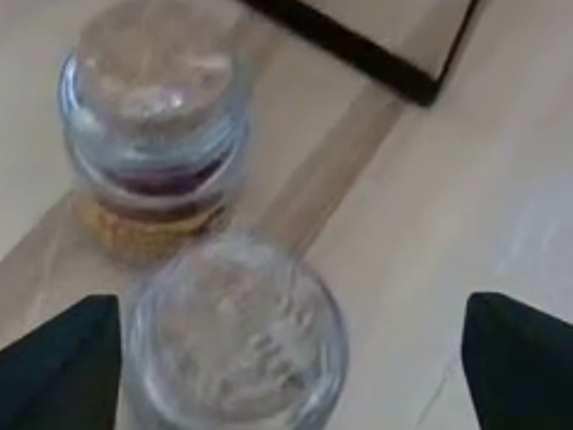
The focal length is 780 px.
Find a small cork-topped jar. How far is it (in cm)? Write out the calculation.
Pixel: (155, 85)
Opposite edges: (65, 141), (244, 114)
Size in the image = sqrt((244 - 65)**2 + (141 - 114)**2) = 181 px
True size ~ 3.6 cm
Distance from the camera = focal length * true size / size in the image = 780 * 3.6 / 181 = 15.5 cm
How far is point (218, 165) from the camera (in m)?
0.163
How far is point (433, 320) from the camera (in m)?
0.190
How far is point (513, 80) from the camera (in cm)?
22.7
